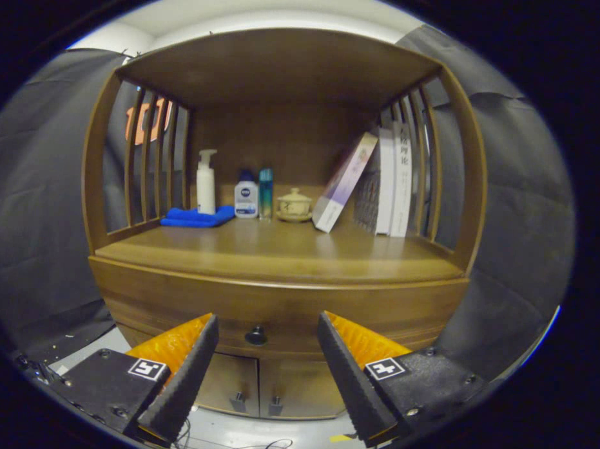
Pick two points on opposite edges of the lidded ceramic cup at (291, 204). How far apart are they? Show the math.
Real size ~ 7.8 cm
Endpoints: (278, 204), (312, 204)
Apparent size = 312 - 278 = 34 px
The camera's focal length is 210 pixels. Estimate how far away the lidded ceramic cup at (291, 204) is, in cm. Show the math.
Distance from the camera = focal length * real size / apparent size = 210 * 7.8 / 34 = 48.2 cm
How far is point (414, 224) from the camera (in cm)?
32.8
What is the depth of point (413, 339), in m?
0.196
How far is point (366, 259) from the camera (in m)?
0.247
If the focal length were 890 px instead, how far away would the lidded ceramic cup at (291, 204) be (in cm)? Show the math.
Distance from the camera = focal length * real size / apparent size = 890 * 7.8 / 34 = 204.2 cm
